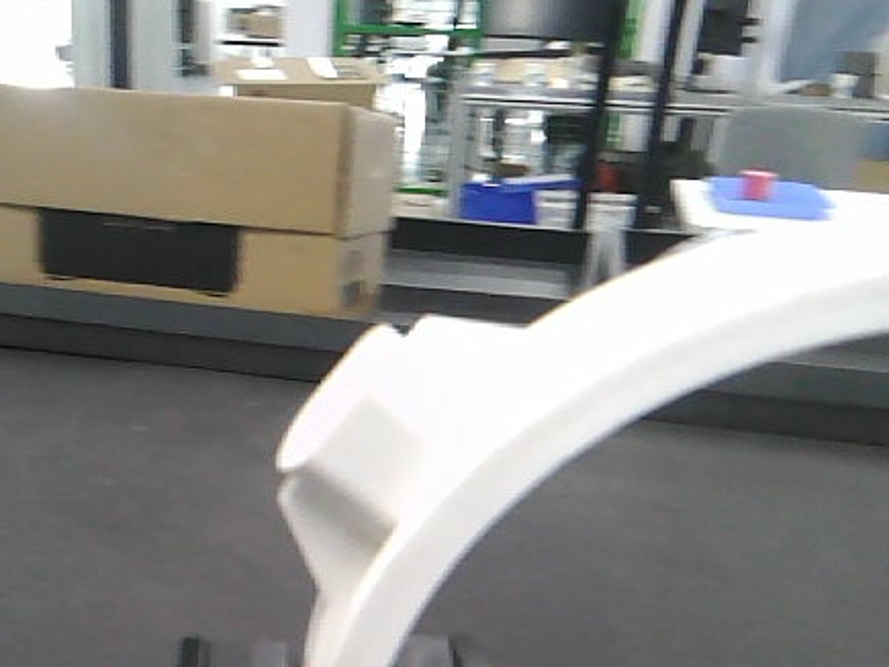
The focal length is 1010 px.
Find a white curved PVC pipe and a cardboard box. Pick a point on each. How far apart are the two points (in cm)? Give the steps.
White curved PVC pipe: at (438, 424), depth ≈ 9.0 cm
Cardboard box: at (197, 199), depth ≈ 107.2 cm
Difference in the image plane ≈ 29.0 cm
Depth difference = 107.2 − 9.0 = 98.2 cm
Total distance = √(difference in the image plane² + depth difference²) = √(29.0² + 98.2²) = 102.4 cm
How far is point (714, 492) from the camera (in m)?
0.884
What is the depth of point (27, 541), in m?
0.787
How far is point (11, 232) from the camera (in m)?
1.139
